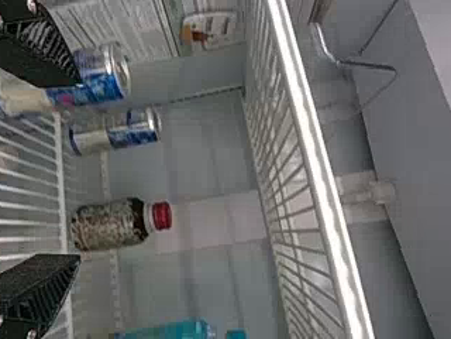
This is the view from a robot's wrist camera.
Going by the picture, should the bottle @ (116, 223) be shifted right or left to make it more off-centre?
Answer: left
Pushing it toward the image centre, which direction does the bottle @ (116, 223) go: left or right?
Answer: right
